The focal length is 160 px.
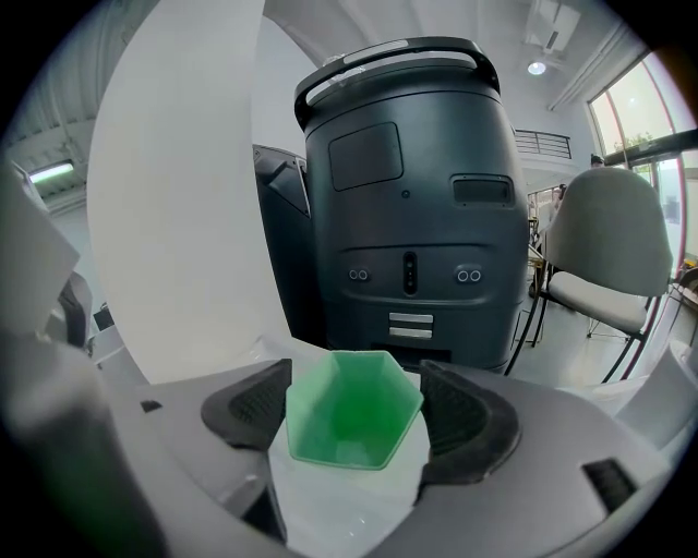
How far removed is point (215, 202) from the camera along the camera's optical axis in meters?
0.17

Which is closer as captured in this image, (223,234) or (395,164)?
(223,234)

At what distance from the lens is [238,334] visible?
8.44 inches

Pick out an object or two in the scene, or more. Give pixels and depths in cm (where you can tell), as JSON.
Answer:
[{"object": "green cup", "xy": [351, 420]}, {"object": "big dark machine", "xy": [409, 208], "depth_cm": 28.6}, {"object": "pale chair", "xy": [611, 245]}]

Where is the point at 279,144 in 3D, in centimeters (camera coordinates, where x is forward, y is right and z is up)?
(56.6, -31.1, 59.1)

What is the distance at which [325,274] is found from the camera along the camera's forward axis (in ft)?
1.39

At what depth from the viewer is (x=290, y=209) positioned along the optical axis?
61.2 cm

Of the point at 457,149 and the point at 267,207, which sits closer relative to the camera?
the point at 457,149

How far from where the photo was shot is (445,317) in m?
0.32

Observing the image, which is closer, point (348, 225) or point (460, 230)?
point (460, 230)

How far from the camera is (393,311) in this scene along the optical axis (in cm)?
36.4

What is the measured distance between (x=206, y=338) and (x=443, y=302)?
16.18 inches

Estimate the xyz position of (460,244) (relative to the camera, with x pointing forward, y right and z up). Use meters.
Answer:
(0.269, 0.203, 0.065)

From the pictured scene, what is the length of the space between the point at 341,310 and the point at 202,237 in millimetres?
340

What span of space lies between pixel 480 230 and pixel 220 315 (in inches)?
17.49

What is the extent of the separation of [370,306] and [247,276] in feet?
0.88

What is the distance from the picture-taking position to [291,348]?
20.7 centimetres

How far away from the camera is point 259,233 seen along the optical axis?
24.1 centimetres
